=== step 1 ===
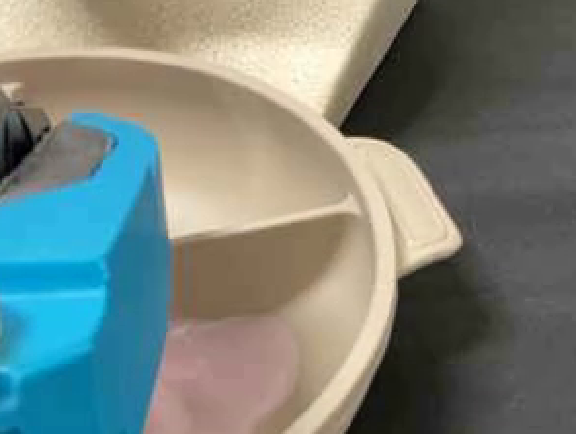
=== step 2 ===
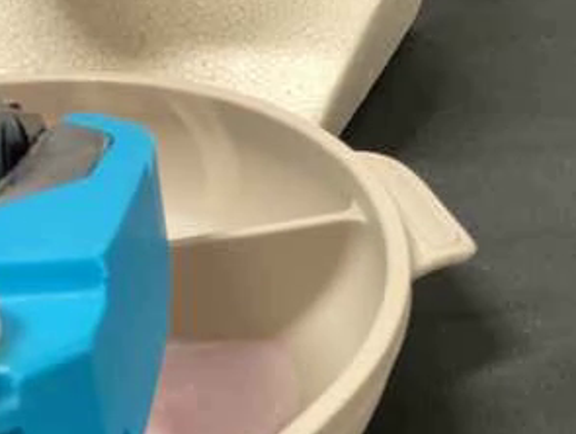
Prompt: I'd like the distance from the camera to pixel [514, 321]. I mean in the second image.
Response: 22.8 cm from the camera.

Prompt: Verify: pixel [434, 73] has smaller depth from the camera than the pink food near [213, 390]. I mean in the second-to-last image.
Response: no

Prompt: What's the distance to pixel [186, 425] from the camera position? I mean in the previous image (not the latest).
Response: I'd say 21.6 cm.

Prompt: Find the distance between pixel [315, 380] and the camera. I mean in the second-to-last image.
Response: Somewhere near 21.7 cm.

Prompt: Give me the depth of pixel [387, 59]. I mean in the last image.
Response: That's 30.4 cm.

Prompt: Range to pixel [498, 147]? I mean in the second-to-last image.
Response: Estimated at 31.1 cm.

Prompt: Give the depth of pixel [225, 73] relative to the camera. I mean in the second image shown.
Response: Depth: 26.6 cm.

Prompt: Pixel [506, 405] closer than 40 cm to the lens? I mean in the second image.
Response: yes

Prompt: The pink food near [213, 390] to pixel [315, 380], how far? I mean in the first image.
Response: I'd say 2.7 cm.

